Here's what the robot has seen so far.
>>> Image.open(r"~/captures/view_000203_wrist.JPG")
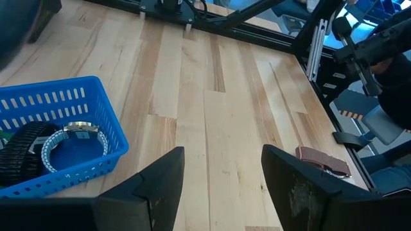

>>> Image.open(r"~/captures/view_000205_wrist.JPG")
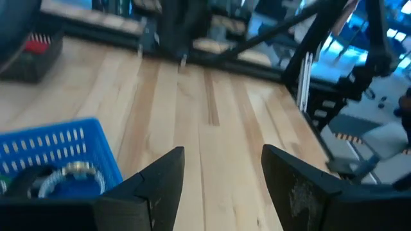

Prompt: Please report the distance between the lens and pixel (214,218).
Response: roughly 269 millimeters

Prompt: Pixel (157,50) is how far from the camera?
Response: roughly 513 millimeters

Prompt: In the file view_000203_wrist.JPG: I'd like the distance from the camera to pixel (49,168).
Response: roughly 198 millimeters

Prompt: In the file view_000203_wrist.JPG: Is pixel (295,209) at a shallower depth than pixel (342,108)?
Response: yes

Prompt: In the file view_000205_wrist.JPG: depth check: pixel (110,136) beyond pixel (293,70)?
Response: no

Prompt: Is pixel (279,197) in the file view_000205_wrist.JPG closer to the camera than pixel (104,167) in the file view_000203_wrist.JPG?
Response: yes

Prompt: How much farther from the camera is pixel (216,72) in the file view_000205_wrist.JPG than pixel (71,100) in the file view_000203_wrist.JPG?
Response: 311 millimeters

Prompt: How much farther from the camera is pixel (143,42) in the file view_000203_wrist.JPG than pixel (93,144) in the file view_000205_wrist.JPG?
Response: 153 millimeters

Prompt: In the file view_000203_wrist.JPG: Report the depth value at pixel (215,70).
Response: roughly 424 millimeters

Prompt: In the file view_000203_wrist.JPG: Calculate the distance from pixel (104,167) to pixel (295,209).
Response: roughly 191 millimeters

